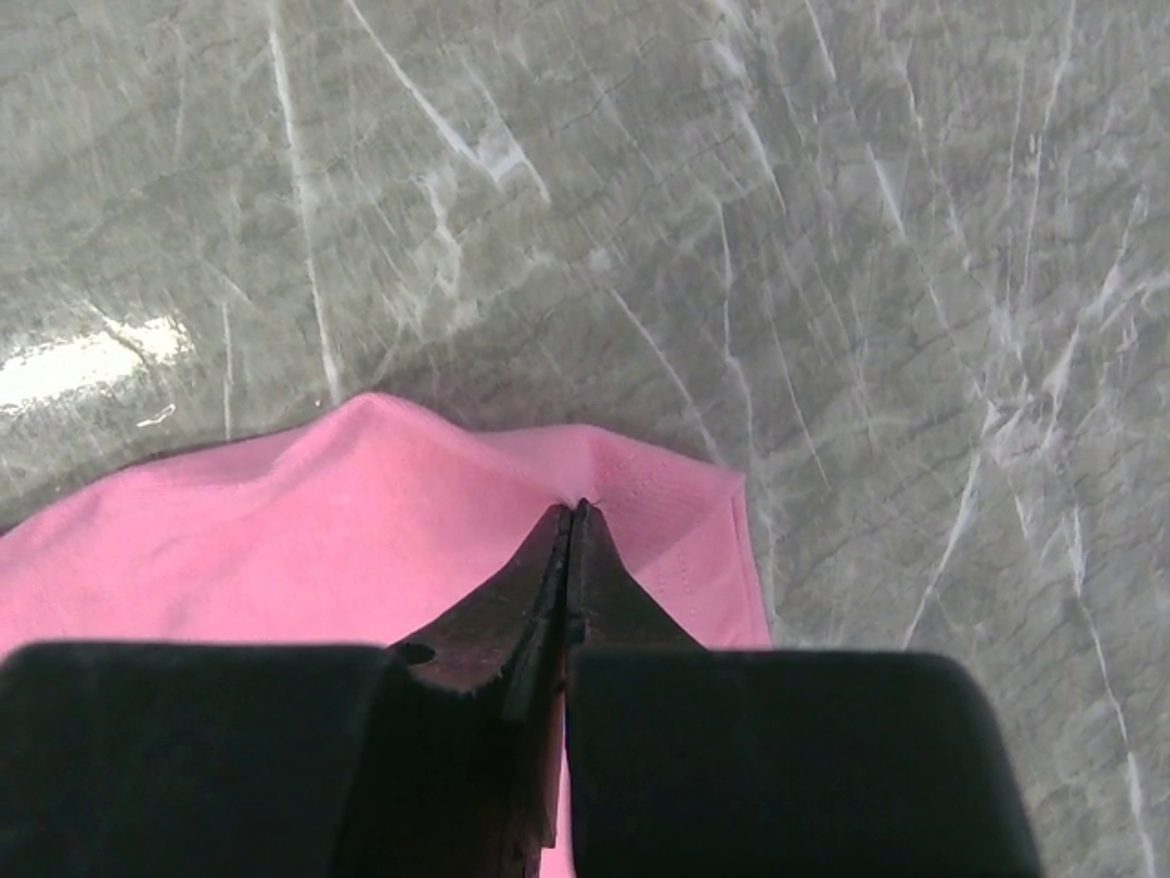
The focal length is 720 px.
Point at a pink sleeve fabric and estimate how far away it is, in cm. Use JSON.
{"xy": [348, 525], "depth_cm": 16.3}
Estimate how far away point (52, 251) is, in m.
0.135
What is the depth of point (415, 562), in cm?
17.0
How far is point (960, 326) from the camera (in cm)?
19.7
